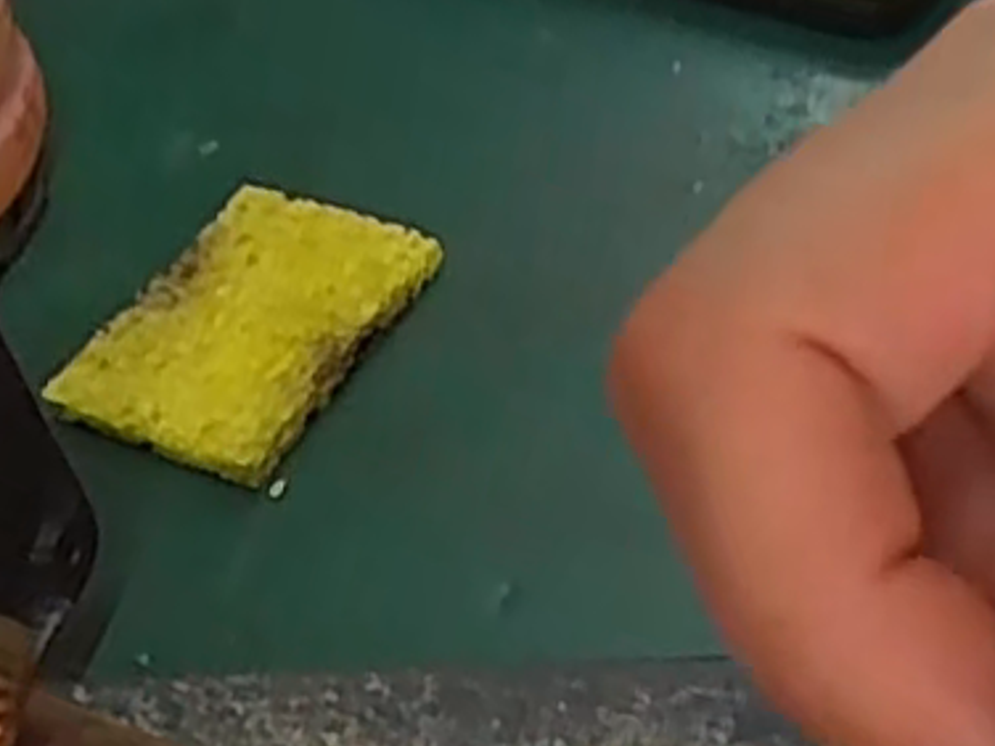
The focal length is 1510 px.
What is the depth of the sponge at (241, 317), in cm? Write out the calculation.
Edges: (42, 396), (442, 250)
Physical size ≈ 7.1 cm
Apparent size = sqrt((442 - 42)^2 + (396 - 250)^2) = 426 px
Distance from the camera = focal length * physical size / apparent size = 1510 * 7.1 / 426 = 25.2 cm
